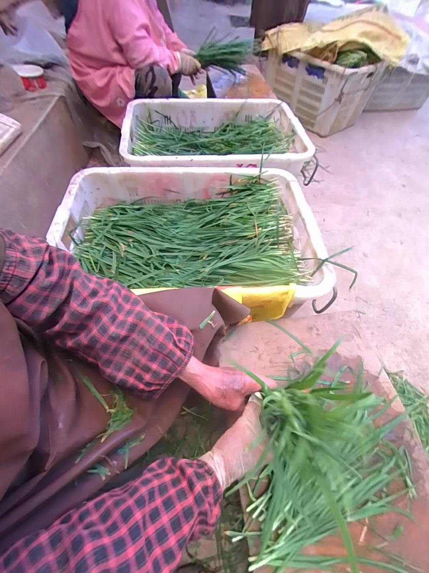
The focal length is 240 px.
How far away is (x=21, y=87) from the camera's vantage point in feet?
3.150

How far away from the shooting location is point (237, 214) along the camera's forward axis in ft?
2.512

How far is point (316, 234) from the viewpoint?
642 mm

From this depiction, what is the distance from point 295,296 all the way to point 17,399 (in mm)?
482

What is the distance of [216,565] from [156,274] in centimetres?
68.5

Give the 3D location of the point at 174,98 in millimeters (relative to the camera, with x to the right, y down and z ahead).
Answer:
(-165, -770, 999)

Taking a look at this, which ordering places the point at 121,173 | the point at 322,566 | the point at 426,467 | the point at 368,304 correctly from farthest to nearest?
the point at 368,304 → the point at 121,173 → the point at 426,467 → the point at 322,566

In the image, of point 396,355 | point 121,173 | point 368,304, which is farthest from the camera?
point 368,304

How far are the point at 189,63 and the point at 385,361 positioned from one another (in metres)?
1.416

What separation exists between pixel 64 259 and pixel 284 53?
6.057ft

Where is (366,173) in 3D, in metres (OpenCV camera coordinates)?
(0.885, -0.658, 1.416)

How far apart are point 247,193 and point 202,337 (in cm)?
54.9

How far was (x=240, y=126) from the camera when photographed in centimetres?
104.7

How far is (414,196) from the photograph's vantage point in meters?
1.334

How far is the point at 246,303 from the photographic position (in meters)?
0.534

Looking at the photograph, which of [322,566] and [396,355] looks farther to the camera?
[396,355]

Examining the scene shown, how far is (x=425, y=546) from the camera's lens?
0.386 metres

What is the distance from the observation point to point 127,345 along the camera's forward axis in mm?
349

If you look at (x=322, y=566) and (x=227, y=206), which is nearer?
(x=322, y=566)

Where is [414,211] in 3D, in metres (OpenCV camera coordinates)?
(1.046, -0.394, 1.268)

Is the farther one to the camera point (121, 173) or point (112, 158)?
point (112, 158)

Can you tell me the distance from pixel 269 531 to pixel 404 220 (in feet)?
4.659

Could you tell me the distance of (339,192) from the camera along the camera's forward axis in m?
1.337
